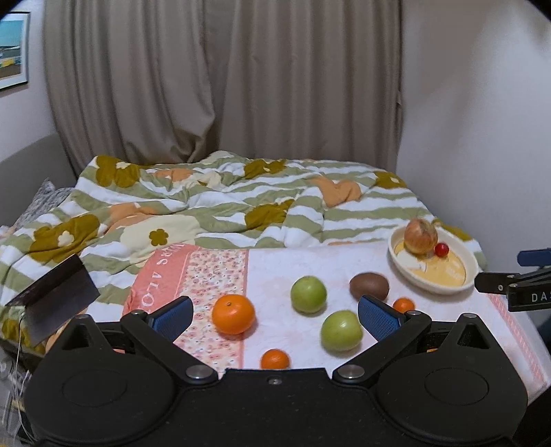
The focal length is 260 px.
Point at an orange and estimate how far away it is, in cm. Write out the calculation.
Position in the image: (232, 311)
Edges: (211, 314), (255, 314)
Span in the image = 255 - 211 = 44 px
Real span ≈ 5.7 cm
Distance = focal length * real span / span in the image = 260 * 5.7 / 44 = 33.7 cm
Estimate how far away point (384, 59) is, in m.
1.130
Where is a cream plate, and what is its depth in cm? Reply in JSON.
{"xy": [454, 242], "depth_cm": 45.9}
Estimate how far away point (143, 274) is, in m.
0.407
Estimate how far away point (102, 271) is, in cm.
69.1
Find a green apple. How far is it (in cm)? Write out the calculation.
Position in the image: (309, 294)
Edges: (308, 275), (308, 313)
Span in the image = 313 - 275 = 38 px
Real span ≈ 5.4 cm
Distance = focal length * real span / span in the image = 260 * 5.4 / 38 = 36.9 cm
